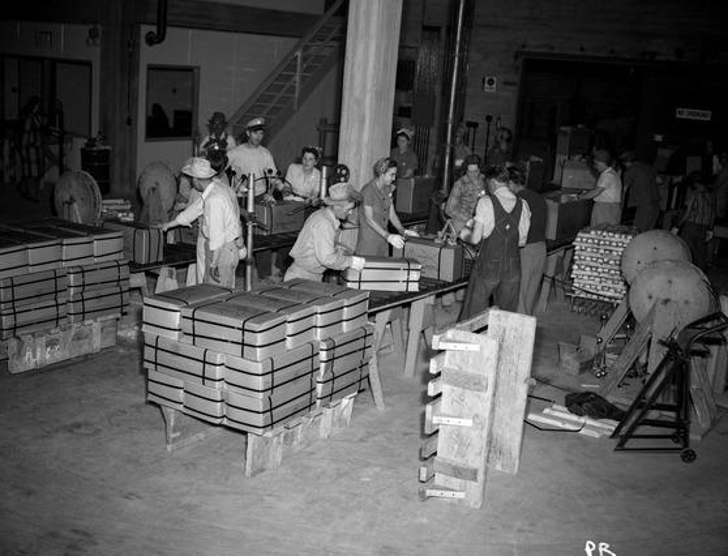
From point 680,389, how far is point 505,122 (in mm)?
15849

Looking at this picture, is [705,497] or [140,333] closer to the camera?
[705,497]

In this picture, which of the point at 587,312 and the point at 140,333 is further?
the point at 587,312

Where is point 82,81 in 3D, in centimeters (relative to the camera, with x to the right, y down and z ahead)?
(-670, -468, 2264)

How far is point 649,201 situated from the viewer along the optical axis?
14854 millimetres

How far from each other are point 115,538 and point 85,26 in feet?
53.2

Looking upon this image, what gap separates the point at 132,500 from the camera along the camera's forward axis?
7263mm

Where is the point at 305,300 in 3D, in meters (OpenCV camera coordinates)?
(-0.49, 0.19, 8.03)

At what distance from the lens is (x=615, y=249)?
12.9 m

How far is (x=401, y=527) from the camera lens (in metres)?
7.16

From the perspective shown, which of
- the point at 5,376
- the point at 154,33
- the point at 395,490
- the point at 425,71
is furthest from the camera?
the point at 425,71

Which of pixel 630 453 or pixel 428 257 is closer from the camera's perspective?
pixel 630 453

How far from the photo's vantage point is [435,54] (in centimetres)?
2475

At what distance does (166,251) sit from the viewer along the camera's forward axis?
11.5 m

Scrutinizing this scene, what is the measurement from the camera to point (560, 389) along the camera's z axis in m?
10.5

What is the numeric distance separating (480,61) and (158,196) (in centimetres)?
1449

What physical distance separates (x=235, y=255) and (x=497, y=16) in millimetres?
16329

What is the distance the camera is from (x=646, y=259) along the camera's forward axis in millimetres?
11408

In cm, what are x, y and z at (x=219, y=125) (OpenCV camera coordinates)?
(-242, -255, 1593)

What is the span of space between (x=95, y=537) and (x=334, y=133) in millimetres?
16086

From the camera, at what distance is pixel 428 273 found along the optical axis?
1115 centimetres

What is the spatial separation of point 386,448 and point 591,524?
6.59ft

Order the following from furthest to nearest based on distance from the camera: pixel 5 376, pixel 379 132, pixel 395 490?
1. pixel 379 132
2. pixel 5 376
3. pixel 395 490
